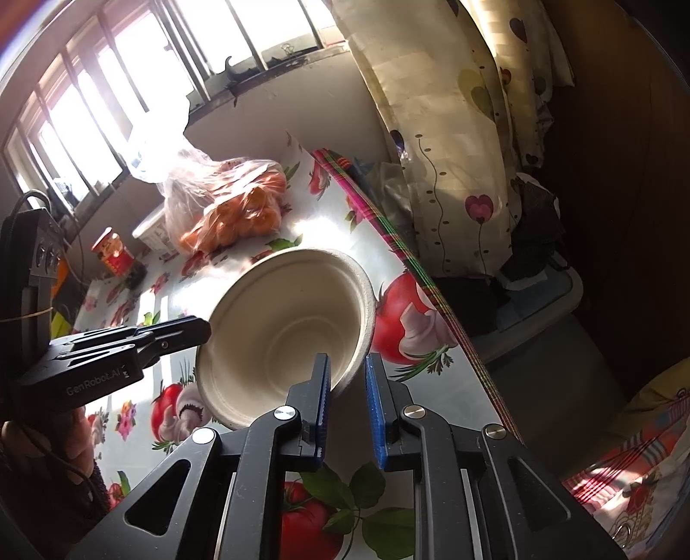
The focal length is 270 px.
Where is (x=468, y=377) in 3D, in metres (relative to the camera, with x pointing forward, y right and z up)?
(0.137, 0.072, -0.049)

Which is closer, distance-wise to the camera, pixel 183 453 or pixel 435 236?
pixel 183 453

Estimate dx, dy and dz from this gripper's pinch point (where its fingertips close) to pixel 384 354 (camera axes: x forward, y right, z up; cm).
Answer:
(4.7, 2.6, -0.5)

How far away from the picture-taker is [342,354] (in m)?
0.178

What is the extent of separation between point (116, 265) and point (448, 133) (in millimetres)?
632

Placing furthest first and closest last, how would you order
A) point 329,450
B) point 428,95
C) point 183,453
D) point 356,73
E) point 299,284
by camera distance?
point 356,73 > point 428,95 > point 299,284 > point 329,450 > point 183,453

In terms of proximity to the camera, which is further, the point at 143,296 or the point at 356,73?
the point at 356,73

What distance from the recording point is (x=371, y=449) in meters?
0.138

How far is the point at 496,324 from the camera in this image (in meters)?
0.475

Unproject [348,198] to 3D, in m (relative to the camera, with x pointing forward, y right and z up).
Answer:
(0.268, 0.004, 0.099)

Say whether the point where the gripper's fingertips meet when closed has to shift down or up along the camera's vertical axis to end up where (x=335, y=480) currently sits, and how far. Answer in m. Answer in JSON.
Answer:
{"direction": "down", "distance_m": 0.077}

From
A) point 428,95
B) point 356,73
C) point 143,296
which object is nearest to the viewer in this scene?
point 428,95

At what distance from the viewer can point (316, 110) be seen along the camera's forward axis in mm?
482

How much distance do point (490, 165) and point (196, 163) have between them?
39.1 cm

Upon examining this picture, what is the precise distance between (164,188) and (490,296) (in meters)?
0.618

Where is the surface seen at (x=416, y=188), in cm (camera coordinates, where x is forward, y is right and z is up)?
(35.8, 10.6, 15.3)

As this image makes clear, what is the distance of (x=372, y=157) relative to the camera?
1.906 ft

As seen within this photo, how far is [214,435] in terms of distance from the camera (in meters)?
0.066

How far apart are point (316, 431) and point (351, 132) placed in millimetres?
614

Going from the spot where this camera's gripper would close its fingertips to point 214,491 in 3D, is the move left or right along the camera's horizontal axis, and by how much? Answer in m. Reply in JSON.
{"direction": "left", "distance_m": 0.038}

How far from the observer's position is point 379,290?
0.207 meters

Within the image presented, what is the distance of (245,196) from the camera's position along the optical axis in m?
0.314

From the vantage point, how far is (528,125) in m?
0.443

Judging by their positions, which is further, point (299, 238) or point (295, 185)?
point (295, 185)

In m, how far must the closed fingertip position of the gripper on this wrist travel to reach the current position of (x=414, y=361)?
0.056

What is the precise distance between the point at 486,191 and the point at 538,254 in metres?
0.257

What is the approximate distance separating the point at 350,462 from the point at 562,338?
0.926 meters
